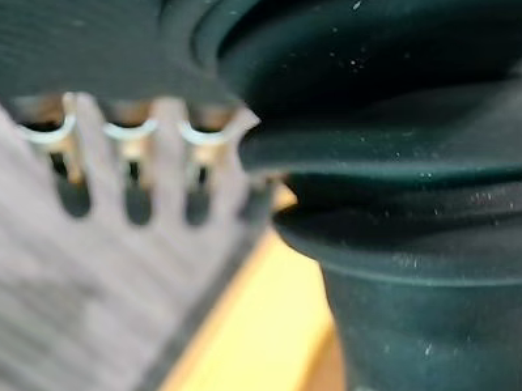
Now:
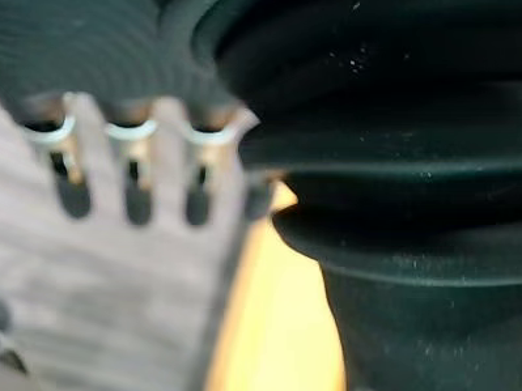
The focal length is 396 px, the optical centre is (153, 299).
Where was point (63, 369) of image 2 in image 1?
[5, 360]
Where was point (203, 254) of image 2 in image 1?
[174, 296]
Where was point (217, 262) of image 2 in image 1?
[184, 308]
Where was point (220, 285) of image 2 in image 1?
[180, 330]
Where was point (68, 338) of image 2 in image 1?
[21, 331]
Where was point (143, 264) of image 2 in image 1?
[116, 287]
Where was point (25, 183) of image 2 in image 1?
[33, 175]
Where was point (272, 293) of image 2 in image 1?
[224, 354]
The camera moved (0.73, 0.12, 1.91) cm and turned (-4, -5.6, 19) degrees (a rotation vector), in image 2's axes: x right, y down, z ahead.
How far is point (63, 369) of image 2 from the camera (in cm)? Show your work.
Same point in image 1: (5, 360)
Lens distortion: small
Corrected for the turn = (5, 360) rotated by (4, 5.6, -19) degrees = (71, 368)
Parallax in x = 71 - 63 = 8 px, too small to triangulate
Depth ≈ 57.7 cm
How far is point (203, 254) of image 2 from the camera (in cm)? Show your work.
Same point in image 1: (174, 296)
Lens distortion: small
Corrected for the turn = (174, 296) rotated by (4, 5.6, -19) degrees = (206, 255)
Parallax in x = 206 - 203 = 3 px, too small to triangulate
Depth ≈ 67.2 cm
